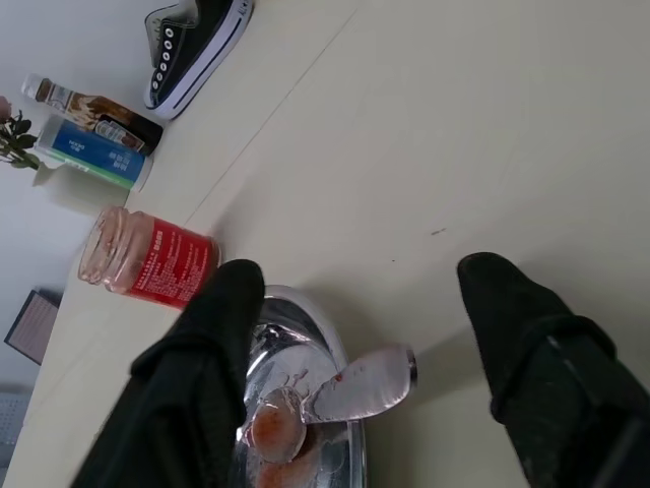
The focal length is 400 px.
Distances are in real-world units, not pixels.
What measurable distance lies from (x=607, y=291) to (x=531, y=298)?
0.04 metres

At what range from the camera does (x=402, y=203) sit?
0.17m

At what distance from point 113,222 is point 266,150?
0.12 meters

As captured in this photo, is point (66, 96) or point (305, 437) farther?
point (66, 96)

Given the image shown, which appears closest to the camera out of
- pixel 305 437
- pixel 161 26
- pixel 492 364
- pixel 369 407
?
pixel 492 364

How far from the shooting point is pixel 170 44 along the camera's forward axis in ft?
1.75

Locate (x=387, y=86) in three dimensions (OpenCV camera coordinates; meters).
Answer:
(0.035, -0.082, 0.207)

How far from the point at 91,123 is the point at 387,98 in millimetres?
564

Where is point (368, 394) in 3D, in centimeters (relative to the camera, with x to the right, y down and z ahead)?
(1.3, 4.1, 11.1)

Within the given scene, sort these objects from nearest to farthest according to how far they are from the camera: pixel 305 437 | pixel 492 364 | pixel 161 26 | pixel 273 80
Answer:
pixel 492 364, pixel 305 437, pixel 273 80, pixel 161 26

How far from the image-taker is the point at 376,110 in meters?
0.21

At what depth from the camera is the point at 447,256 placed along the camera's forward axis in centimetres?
14.0

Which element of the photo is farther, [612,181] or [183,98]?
[183,98]

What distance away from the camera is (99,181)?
67.8cm

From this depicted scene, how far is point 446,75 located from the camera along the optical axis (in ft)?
0.58

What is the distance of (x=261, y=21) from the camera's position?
0.43 metres

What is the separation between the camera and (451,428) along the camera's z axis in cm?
11.4

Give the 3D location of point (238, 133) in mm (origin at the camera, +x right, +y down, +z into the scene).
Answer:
(-74, -100, 360)

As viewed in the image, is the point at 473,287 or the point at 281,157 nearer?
the point at 473,287

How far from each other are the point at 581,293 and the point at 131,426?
11.0 centimetres

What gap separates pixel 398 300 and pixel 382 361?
0.143ft

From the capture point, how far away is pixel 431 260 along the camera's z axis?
0.14 m

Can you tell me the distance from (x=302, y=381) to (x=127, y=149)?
0.56 meters
